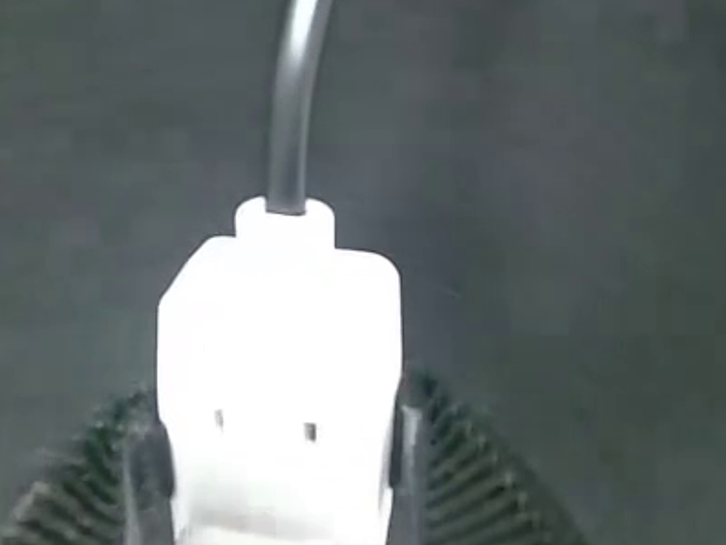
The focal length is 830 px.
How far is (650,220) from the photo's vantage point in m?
0.167

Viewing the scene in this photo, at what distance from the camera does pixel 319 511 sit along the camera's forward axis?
119 millimetres

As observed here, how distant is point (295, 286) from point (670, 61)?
0.087m

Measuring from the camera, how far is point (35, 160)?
0.473 ft

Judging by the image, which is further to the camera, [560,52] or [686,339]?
[686,339]

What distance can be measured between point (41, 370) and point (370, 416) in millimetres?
75

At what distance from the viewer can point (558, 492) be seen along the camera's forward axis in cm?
18.8

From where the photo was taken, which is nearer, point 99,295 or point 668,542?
point 99,295

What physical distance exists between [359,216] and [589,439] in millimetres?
74

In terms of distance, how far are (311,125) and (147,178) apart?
0.102 feet

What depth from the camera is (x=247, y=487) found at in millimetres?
119

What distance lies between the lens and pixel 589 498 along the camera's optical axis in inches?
7.48

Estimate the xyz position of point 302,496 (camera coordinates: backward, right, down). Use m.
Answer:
(-0.118, -0.009, 0.032)

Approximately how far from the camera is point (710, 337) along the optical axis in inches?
7.06

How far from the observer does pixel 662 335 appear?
177 mm

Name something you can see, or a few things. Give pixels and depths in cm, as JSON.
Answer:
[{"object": "corded plug", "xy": [280, 315], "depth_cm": 11.5}]

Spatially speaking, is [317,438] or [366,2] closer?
[317,438]

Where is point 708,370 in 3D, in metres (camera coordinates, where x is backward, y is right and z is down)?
(-0.182, 0.074, 0.021)
